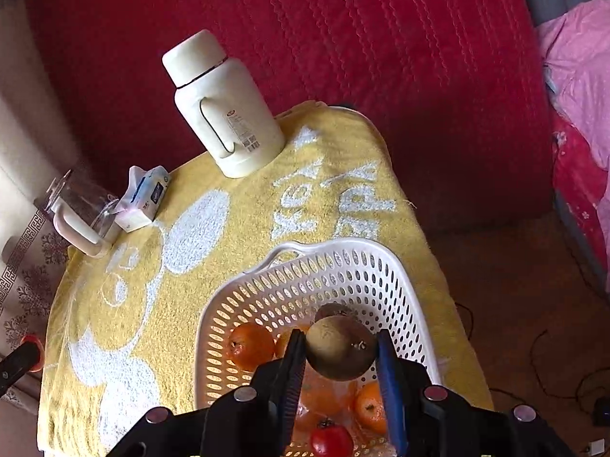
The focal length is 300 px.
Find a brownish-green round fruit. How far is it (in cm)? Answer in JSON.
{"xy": [341, 349], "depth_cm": 11.0}
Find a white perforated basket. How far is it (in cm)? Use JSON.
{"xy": [292, 286], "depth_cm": 24.2}
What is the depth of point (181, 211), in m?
0.47
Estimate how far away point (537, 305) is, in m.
0.84
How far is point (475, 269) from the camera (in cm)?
98.9
